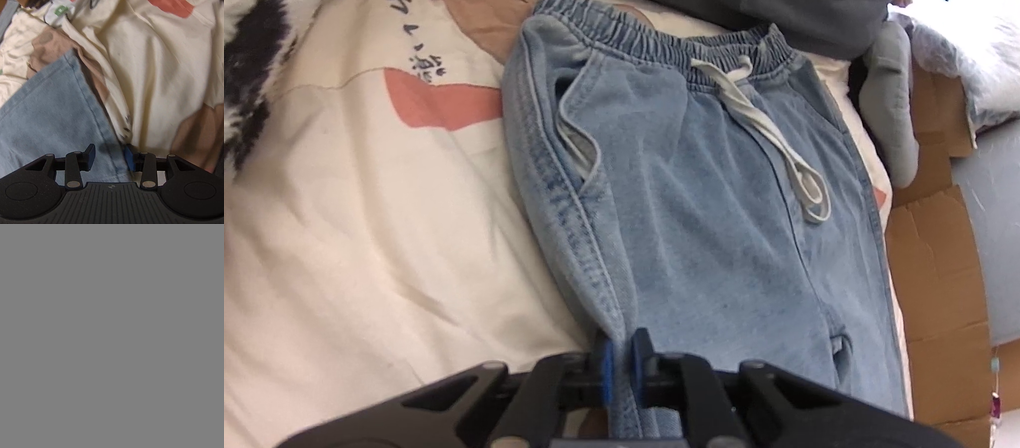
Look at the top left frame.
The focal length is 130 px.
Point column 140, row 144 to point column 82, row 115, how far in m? ~0.087 m
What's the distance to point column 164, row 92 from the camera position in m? ~0.127 m
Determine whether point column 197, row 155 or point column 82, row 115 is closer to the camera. Point column 197, row 155
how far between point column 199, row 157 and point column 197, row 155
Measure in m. ~0.003 m
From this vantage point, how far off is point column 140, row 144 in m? ~0.149 m
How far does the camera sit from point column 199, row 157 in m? ~0.115 m
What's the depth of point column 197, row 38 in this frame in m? ~0.104 m
